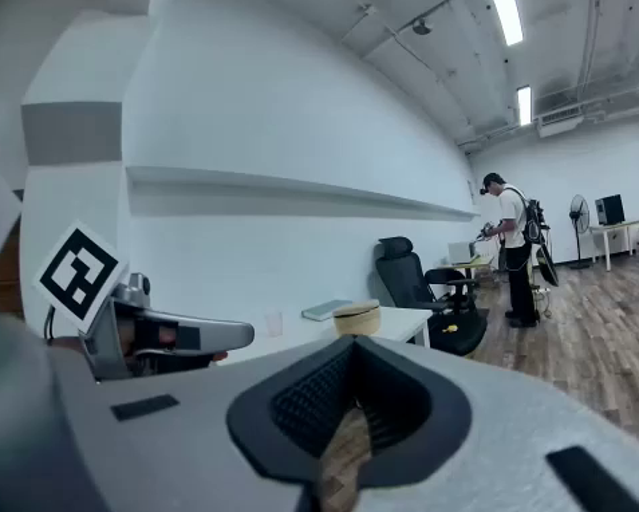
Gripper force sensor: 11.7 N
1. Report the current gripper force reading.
11.7 N
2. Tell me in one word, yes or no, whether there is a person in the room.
Yes
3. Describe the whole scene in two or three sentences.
This is a white-walled room with a wood-look floor and bright ceiling lights, seen from behind a gray and black gripper. A white table with a few small items stands by the wall next to a black office chair. Further back, someone in a white T-shirt and dark cap stands near a fan and another table with a dark computer-like box on it.
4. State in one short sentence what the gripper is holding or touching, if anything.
The gripper does not appear to be holding anything.
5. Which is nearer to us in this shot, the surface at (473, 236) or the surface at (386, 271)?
the surface at (386, 271)
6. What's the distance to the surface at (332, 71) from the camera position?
about 1.30m
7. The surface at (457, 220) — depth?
about 3.03m
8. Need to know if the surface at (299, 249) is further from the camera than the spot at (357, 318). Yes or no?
yes
